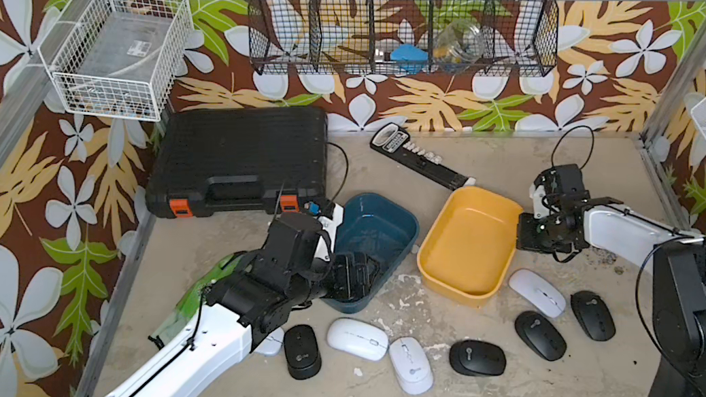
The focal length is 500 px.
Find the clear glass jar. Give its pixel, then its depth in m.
(458, 49), 0.891 m
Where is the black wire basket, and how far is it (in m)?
(352, 19), 0.988 m
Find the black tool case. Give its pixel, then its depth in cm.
(217, 158), 108.9 cm
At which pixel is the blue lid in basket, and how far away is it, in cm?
(411, 59), 95.4 cm
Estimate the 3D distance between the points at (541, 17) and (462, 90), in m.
0.262
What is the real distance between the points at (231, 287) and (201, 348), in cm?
8.5
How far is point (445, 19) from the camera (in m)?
0.983
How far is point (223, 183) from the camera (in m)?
1.055
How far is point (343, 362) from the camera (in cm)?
87.8
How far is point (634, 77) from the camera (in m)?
1.142
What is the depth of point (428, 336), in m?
0.912
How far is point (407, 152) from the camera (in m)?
1.186
